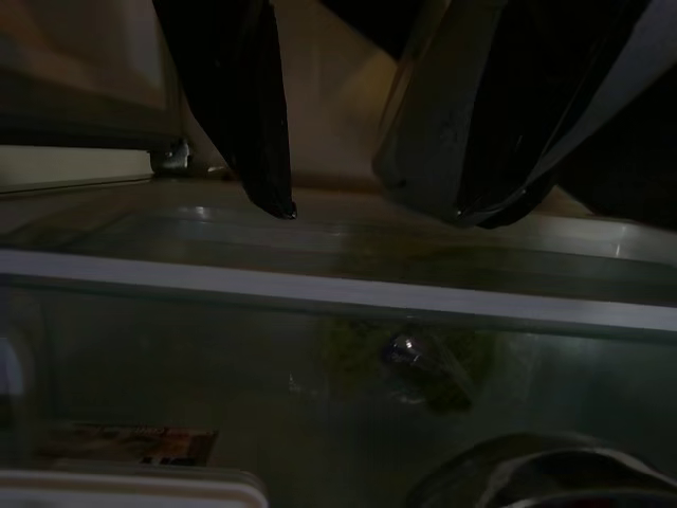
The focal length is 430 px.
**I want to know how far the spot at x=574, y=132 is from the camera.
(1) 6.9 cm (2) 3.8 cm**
1

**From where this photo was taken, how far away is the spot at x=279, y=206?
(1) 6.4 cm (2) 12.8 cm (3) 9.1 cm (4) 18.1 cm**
3

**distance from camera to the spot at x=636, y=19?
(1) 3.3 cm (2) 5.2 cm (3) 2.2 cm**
2

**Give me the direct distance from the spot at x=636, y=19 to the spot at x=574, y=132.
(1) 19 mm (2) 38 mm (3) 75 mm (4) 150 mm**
1

